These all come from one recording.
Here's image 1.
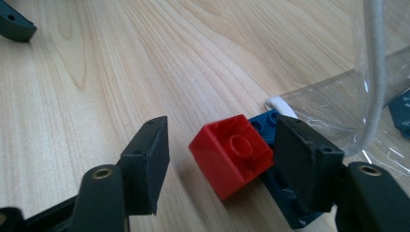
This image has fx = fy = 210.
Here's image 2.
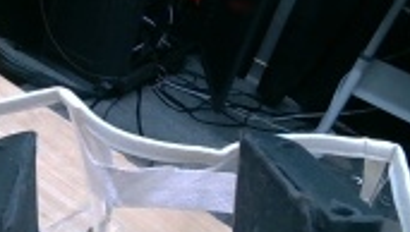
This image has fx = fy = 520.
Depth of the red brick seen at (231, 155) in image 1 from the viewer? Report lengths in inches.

3.4

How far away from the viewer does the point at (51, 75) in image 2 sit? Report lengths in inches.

69.3

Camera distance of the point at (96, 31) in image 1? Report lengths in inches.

6.4

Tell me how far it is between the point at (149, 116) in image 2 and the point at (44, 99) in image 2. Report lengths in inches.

64.7

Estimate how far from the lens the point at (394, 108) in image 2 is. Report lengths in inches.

77.1

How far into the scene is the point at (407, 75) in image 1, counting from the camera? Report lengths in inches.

7.3

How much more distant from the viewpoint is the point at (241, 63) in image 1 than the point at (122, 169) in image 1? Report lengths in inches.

4.0

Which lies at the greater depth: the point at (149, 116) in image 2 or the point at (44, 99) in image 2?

point at (149, 116) in image 2

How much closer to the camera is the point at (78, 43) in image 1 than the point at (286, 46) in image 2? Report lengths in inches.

78.3

